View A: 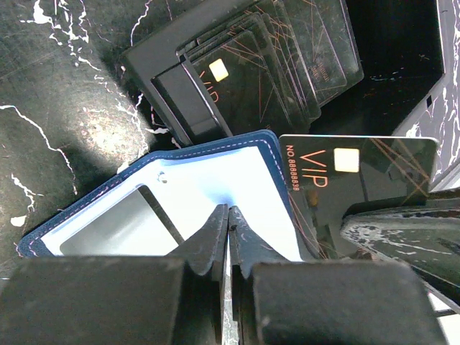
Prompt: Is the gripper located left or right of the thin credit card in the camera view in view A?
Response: Left

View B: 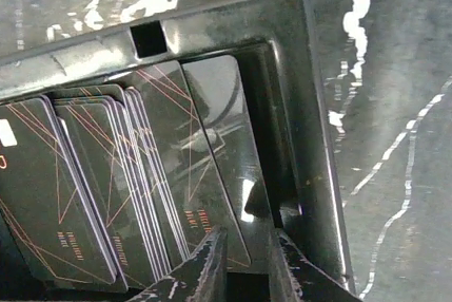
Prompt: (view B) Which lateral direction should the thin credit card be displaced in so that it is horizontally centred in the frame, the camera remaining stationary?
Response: Right

